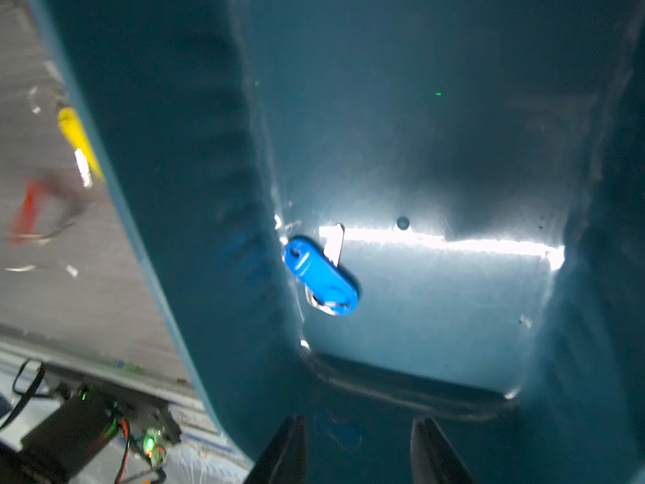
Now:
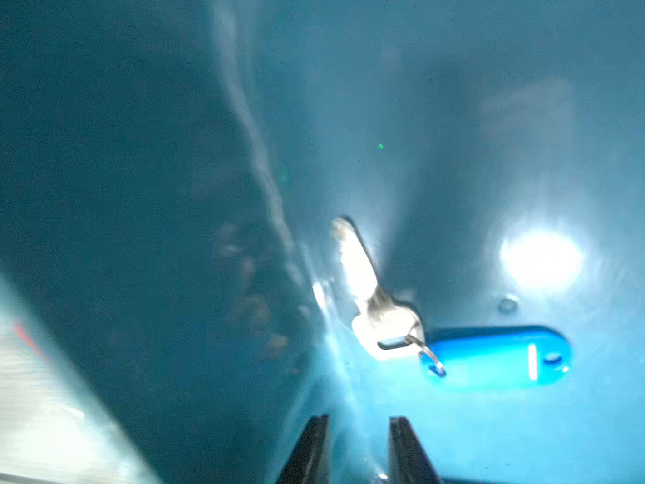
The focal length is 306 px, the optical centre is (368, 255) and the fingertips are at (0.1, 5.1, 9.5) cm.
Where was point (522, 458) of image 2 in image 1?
[405, 348]
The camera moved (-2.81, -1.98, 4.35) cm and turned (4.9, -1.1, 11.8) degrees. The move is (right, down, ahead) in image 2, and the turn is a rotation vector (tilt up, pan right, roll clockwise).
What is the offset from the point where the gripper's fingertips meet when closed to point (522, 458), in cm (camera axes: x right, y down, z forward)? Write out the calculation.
Match in image 1: (405, 348)
Lens distortion: small
With the camera's turn undone = (405, 348) rotated by (-4.9, 1.1, -11.8) degrees = (434, 367)
Disparity in y = 367 - 458 = -91 px
Pixels from centre = 367 - 255 = 112 px
Depth = (focal length * move down - pixels from centre * move ahead) / disparity = (306 * (-1.98) - 112 * 4.35) / (-91) = (-605.88 - 487.2) / (-91) = -1093.08 / (-91) = 12.0 cm
Right of the camera ≈ 6.1 cm
Down from the camera ≈ 7.4 cm
From the fingertips = (right, down, depth) - fingertips = (6.1, 7.4, 12.0) - (0.1, 5.1, 9.5) = (6.0, 2.3, 2.5) cm
Is that point where the fingertips would close? no
